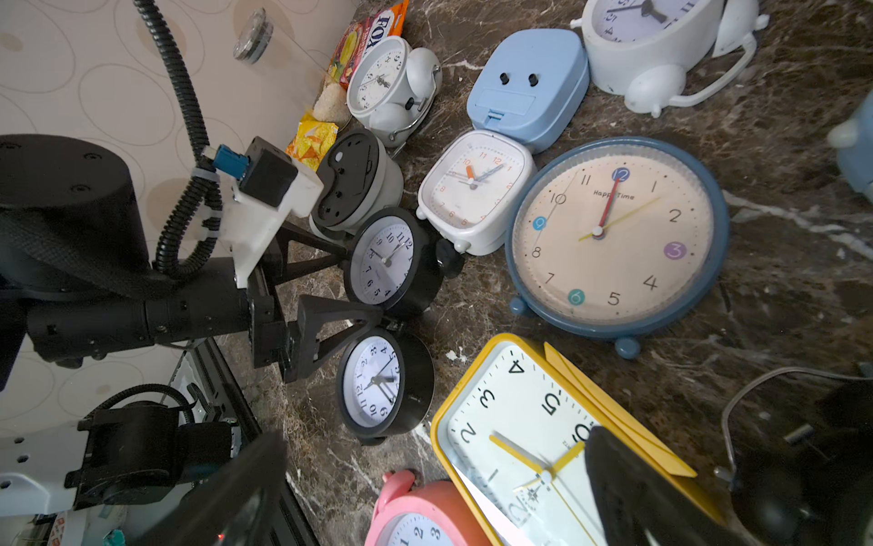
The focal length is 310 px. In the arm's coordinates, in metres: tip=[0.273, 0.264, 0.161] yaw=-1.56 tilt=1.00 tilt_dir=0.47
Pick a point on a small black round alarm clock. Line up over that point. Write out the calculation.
Small black round alarm clock: at (384, 262)
Where the gripper would land: (547, 426)
Error right in the image ≈ -0.140 m
Error up in the image ≈ 0.134 m
Image right, in the arm's axes = (cos(yaw), sin(yaw)) = (cos(-1.56), sin(-1.56)) = (0.011, -1.000)
Image up, in the arm's axes = (-sin(yaw), cos(yaw)) = (1.000, 0.011)
Move = error right × image right + error up × image up = -0.140 × (0.011, -1.000) + 0.134 × (1.000, 0.011) = (0.132, 0.141) m
Target = tip + move = (0.273, 0.264) + (0.132, 0.141) = (0.405, 0.405) m
Length of the move = √(0.132² + 0.141²) = 0.193 m
Lined up already (within 0.02 m)? 0.193 ≥ 0.02, so no
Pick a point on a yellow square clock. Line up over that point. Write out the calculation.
Yellow square clock: at (529, 439)
Where the gripper would land: (547, 426)
Error right in the image ≈ -0.012 m
Error up in the image ≈ -0.008 m
Image right, in the arm's axes = (cos(yaw), sin(yaw)) = (cos(-1.56), sin(-1.56)) = (0.011, -1.000)
Image up, in the arm's axes = (-sin(yaw), cos(yaw)) = (1.000, 0.011)
Move = error right × image right + error up × image up = -0.012 × (0.011, -1.000) + (-0.008) × (1.000, 0.011) = (-0.008, 0.012) m
Target = tip + move = (0.273, 0.264) + (-0.008, 0.012) = (0.265, 0.276) m
Length of the move = √((-0.008)² + 0.012²) = 0.014 m
Lined up already (within 0.02 m)? 0.014 < 0.02, so yes
